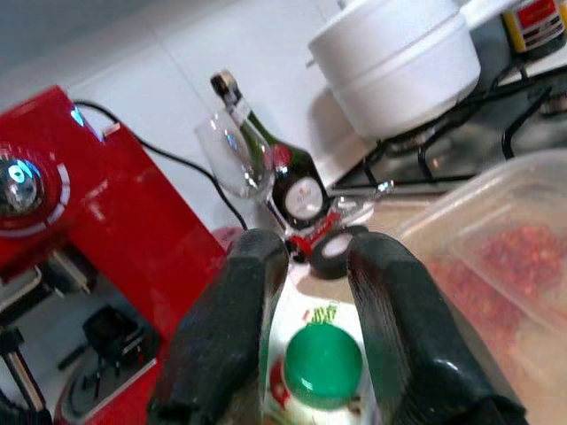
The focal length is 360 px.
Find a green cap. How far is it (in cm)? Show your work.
Pixel: (323, 358)
Endpoints: (317, 407), (328, 325)
Apparent size = √((328 - 317)² + (407 - 325)²) = 83 px
Physical size ≈ 2.8 cm
Distance = focal length × physical size / apparent size = 360 × 2.8 / 83 = 12.1 cm
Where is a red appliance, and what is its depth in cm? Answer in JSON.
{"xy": [99, 197], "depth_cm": 29.9}
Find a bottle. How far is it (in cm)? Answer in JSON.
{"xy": [302, 201], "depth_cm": 49.6}
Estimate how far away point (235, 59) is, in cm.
58.6
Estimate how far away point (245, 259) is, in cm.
7.6
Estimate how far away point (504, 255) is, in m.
0.187
